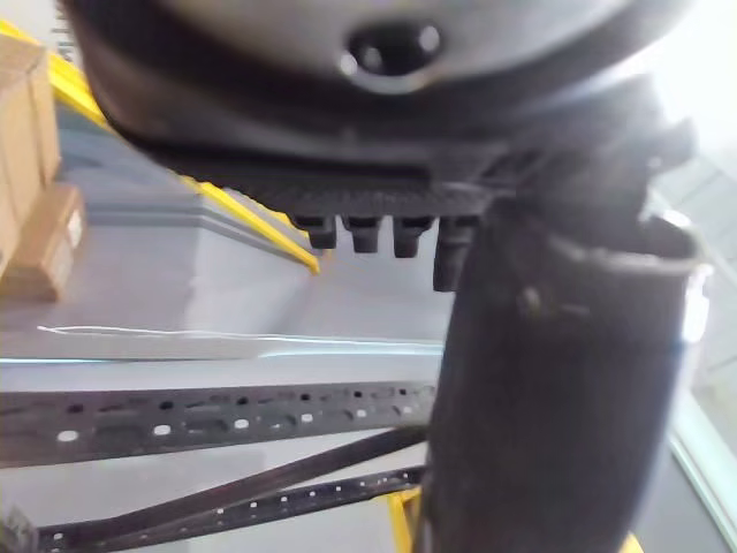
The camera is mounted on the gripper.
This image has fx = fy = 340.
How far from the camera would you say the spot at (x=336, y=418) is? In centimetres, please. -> Maybe 36.2 centimetres.
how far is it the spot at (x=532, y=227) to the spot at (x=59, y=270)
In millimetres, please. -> Best guess: 1424 millimetres.
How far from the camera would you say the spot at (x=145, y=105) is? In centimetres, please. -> I'd say 4.4 centimetres.
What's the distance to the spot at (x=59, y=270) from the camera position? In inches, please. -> About 41.2 inches.
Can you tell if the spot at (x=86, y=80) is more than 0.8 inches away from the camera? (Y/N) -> Y
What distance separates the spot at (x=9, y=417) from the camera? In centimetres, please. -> Maybe 24.1 centimetres.
